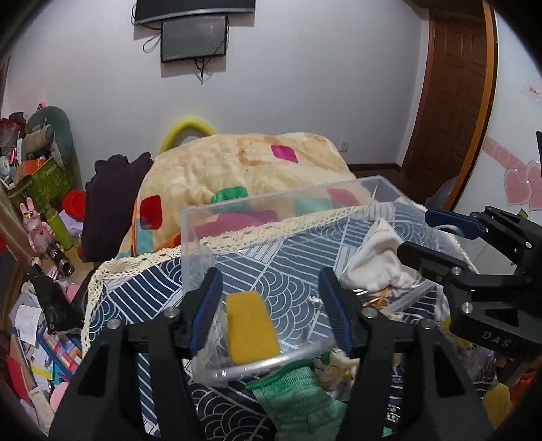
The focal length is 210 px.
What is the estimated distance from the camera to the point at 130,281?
0.669ft

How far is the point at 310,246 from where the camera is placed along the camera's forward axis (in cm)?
26.1

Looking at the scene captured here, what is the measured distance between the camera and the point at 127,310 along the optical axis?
0.590 feet

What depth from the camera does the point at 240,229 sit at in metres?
0.245

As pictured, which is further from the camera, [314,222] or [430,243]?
[314,222]

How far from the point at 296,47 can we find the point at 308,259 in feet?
4.803

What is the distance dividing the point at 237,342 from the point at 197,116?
1389 millimetres

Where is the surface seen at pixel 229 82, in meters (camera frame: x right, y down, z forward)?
(-0.269, -0.883, 1.115)

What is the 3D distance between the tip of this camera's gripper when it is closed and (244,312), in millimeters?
56

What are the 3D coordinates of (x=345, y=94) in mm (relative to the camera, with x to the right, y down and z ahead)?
(595, -1004, 1390)

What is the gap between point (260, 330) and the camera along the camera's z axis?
14.8 cm

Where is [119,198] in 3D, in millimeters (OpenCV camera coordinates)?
(-440, -60, 485)

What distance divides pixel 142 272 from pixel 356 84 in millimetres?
1838

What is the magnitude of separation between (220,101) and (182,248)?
1323 millimetres

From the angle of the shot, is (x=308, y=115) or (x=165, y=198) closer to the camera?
(x=165, y=198)

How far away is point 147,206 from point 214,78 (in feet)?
3.403

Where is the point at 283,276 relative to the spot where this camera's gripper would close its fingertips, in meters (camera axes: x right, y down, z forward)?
(0.014, 0.029, 0.096)

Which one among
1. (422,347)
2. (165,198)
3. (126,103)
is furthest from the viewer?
(126,103)

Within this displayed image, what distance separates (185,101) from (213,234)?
1.261 meters

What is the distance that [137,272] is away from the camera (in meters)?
0.217

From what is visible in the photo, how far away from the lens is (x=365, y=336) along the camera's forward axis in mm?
65

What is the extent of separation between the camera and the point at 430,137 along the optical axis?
4.936 feet

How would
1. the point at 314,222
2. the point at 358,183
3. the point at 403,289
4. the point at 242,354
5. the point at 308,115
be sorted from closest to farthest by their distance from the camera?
1. the point at 242,354
2. the point at 403,289
3. the point at 358,183
4. the point at 314,222
5. the point at 308,115

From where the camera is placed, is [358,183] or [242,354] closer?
[242,354]

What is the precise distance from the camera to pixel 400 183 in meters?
1.889

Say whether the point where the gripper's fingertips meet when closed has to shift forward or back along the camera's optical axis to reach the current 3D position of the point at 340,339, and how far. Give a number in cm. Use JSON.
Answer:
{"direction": "back", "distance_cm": 5.8}

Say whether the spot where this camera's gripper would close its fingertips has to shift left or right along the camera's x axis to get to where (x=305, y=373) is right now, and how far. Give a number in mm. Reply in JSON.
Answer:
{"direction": "right", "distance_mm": 25}
